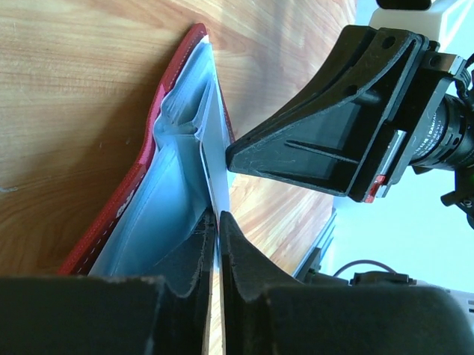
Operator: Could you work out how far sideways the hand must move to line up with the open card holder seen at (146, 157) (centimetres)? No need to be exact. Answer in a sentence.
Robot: To line the gripper up with the open card holder seen at (146, 157), it needs to move 3cm left.
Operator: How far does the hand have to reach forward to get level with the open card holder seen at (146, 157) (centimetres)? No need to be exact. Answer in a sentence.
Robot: Only counting the approach direction, the open card holder seen at (146, 157) is forward of the fingertip plane by 1cm.
